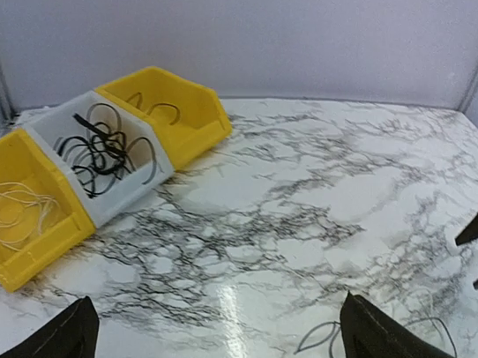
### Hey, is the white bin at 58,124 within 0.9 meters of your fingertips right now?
Yes.

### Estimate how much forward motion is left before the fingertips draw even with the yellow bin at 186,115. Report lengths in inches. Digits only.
16

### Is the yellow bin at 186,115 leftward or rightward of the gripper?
left

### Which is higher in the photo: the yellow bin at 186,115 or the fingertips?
The yellow bin at 186,115.

